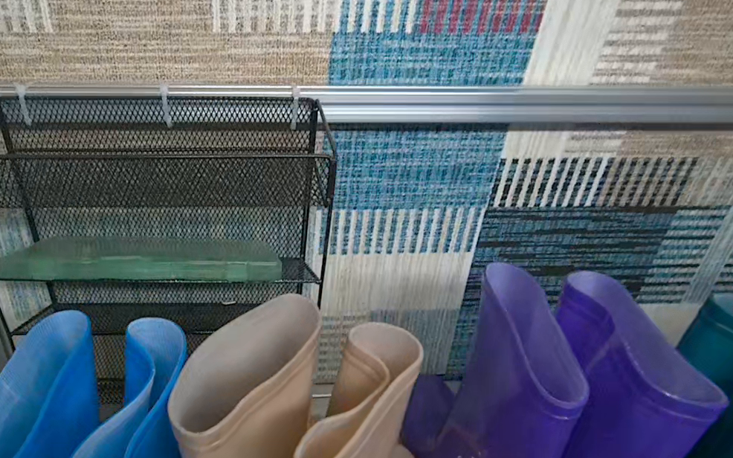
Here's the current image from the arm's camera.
Depth-wise, which is further back, point (481, 71) or point (675, 129)?

Comparing how far point (481, 71) and point (675, 129) are from the camera, the farther is point (675, 129).

Give me the depth of point (659, 282).

Looking through the camera, point (659, 282) is about 78.7cm away.

depth from camera for point (693, 155)

Seen from the camera, point (693, 155) lies at a depth of 70.3cm.

Estimate the camera's range to point (592, 178).

Point (592, 178) has a depth from the camera of 68.3cm.

What's the depth of point (452, 297) in this frame?

Point (452, 297) has a depth from the camera of 71.5cm.

distance camera point (650, 108)

Measured from the camera, point (650, 108) is 63.5cm away.

